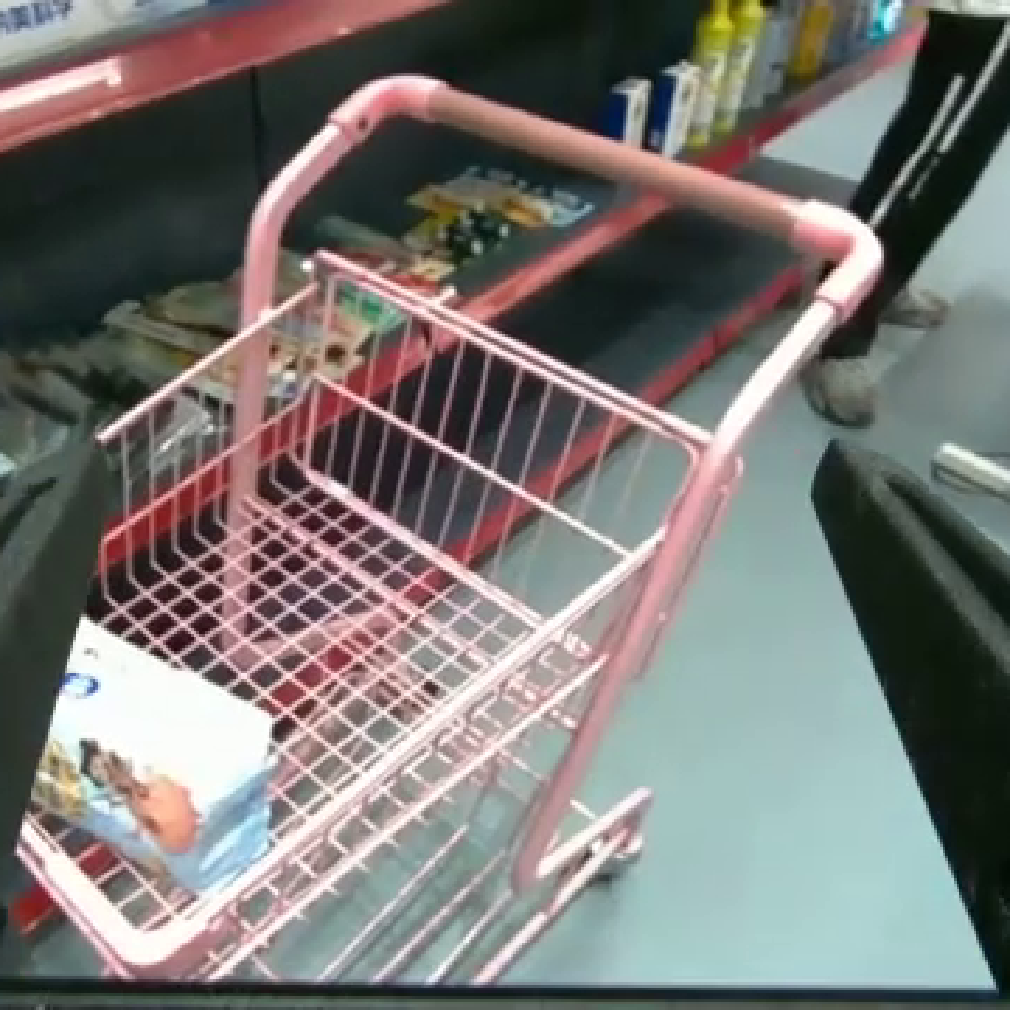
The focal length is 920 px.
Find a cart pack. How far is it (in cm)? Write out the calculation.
Position in the image: (152, 758)
Edges: (117, 848), (201, 680)
Apparent span = √((201 - 117)² + (848 - 680)²) = 188 px
Physical span ≈ 11.4 cm
Distance = focal length · physical span / apparent span = 920 · 11.4 / 188 = 55.8 cm
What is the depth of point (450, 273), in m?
1.238
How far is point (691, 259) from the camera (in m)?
2.000
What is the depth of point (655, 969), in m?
1.128
